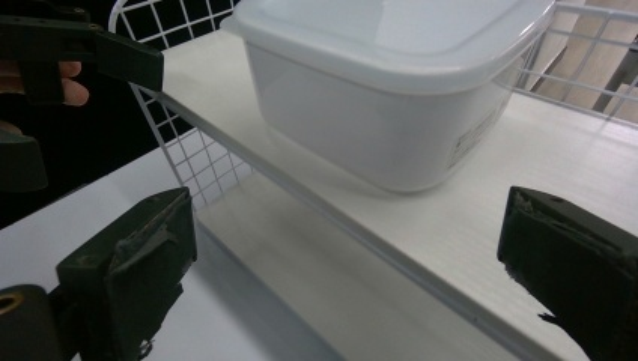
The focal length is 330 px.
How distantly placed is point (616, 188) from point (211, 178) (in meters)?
0.41

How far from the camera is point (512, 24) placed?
0.12 m

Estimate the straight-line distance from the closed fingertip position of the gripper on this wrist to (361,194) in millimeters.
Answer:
41

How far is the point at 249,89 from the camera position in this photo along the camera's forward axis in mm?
227

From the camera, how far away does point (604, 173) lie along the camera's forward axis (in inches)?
6.10

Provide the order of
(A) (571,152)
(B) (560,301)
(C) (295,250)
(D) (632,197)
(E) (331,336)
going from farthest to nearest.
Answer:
(C) (295,250) → (E) (331,336) → (A) (571,152) → (D) (632,197) → (B) (560,301)

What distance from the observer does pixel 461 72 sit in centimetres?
10.3

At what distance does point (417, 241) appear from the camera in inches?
5.22

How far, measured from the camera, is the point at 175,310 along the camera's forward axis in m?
0.33

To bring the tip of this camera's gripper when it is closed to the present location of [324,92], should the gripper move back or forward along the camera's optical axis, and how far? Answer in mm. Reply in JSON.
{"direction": "forward", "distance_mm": 24}

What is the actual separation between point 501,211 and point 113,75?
8.82 inches

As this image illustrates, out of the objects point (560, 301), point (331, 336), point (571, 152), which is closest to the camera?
point (560, 301)

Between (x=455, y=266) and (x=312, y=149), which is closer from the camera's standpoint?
(x=455, y=266)

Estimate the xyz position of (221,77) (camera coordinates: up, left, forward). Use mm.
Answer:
(76, 71, 240)

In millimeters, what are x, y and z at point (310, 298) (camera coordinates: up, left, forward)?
(-114, 7, 314)

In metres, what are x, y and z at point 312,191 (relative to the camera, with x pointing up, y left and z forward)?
(-0.006, 0.003, 0.156)

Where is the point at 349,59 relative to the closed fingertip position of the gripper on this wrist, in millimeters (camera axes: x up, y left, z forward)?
(48, -2, 1)

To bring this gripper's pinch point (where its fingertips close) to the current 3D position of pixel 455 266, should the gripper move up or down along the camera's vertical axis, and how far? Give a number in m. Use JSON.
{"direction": "down", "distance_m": 0.026}

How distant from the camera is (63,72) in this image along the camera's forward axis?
19.8 cm

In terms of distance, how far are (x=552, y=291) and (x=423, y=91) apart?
0.212 ft

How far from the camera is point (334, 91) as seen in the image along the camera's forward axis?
131 millimetres

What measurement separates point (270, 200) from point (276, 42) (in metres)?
0.29

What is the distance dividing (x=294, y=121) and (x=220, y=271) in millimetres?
246

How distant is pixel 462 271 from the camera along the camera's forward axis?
0.12 m

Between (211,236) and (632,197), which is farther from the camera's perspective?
(211,236)

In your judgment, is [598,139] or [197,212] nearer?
[598,139]

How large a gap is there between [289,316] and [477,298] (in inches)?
9.34
